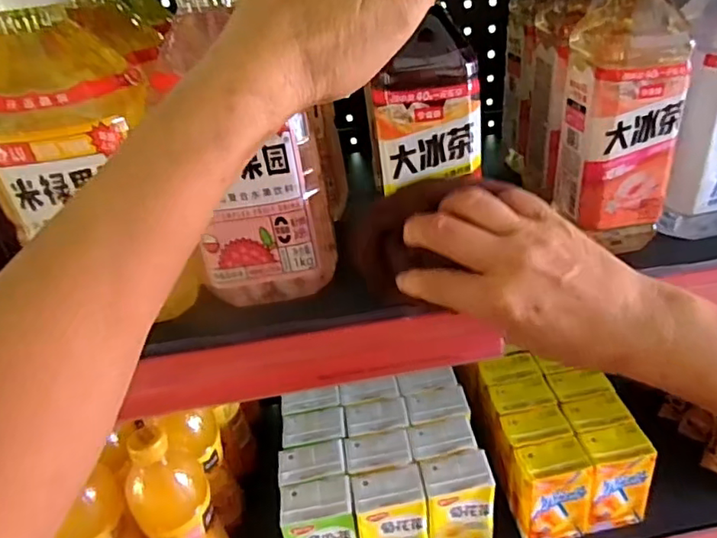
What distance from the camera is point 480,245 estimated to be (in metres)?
0.29

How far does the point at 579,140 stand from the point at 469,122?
0.298 ft

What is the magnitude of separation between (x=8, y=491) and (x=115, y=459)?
0.39 meters

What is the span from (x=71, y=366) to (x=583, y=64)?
0.32 meters

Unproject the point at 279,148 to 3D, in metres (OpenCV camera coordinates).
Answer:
(-0.045, -0.069, 0.325)

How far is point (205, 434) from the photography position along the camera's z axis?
581mm

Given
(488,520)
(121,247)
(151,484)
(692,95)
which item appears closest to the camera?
(121,247)

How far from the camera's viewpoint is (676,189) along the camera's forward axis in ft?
1.24

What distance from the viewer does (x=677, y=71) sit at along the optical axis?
12.61 inches

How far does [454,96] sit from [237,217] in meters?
0.15

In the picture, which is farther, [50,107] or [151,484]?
[151,484]

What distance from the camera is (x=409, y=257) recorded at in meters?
0.34

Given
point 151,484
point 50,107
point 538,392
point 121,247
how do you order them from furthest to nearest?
1. point 538,392
2. point 151,484
3. point 50,107
4. point 121,247

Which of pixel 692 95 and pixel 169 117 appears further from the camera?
pixel 692 95

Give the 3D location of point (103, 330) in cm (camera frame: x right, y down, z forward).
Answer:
(-8.8, 2.1, 20.8)

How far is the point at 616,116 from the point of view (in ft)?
1.09

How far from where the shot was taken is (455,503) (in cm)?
54.4

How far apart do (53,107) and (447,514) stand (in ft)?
1.55

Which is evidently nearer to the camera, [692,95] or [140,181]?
[140,181]

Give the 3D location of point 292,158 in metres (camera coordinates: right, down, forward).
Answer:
(-0.037, -0.064, 0.330)

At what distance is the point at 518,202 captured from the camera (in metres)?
0.32

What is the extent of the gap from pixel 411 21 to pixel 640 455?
494 millimetres

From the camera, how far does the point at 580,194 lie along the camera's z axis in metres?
0.38
